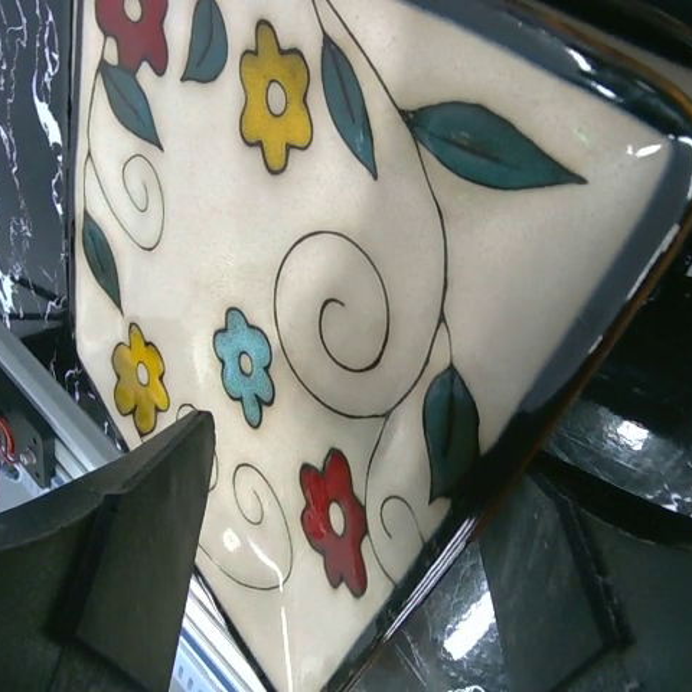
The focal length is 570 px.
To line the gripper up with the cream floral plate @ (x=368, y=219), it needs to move 0.008 m to the right.
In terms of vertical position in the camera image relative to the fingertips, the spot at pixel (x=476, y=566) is further down.
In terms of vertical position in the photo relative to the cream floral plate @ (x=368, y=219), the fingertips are further down.
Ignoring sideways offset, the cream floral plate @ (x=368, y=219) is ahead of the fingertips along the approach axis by 0.029 m.
